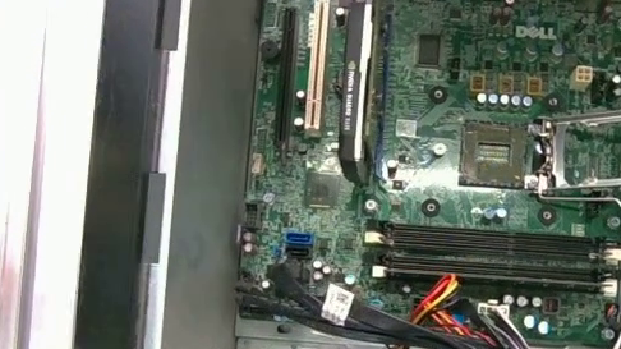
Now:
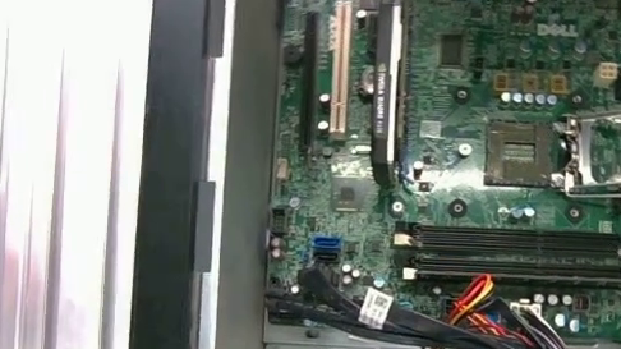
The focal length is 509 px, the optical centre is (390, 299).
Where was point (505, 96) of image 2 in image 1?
[481, 97]
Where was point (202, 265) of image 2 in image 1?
[150, 256]
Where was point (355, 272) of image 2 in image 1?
[326, 269]
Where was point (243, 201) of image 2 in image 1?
[211, 195]
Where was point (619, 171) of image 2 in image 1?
[592, 175]
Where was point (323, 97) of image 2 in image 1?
[300, 94]
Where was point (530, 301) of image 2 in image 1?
[499, 301]
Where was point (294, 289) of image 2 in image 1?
[265, 284]
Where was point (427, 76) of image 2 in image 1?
[404, 75]
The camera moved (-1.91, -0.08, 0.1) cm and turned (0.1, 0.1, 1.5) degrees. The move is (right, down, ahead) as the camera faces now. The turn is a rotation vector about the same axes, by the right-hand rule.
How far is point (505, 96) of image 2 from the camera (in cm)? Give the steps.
Match in image 1: (481, 97)
Lens distortion: small
Corrected for the turn = (481, 97) rotated by (-0.1, -0.1, -1.5) degrees = (475, 96)
Disparity in x = 475 - 505 = -30 px
Pixels from centre = 475 - 390 = 85 px
Depth = (focal length × move right - pixels from centre × move ahead) / disparity = (509 × (-1.91) - 85 × 0.1) / (-30) = (-972.19 - 8.5) / (-30) = -980.69 / (-30) = 32.7 cm
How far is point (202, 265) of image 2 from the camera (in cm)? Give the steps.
Match in image 1: (150, 256)
Lens distortion: small
Corrected for the turn = (150, 256) rotated by (-0.1, -0.1, -1.5) degrees = (148, 263)
Disparity in x = 148 - 202 = -54 px
Pixels from centre = 148 - 390 = -242 px
Depth = (focal length × move right - pixels from centre × move ahead) / disparity = (509 × (-1.91) - (-242) × 0.1) / (-54) = (-972.19 - (-24.2)) / (-54) = -947.99 / (-54) = 17.6 cm
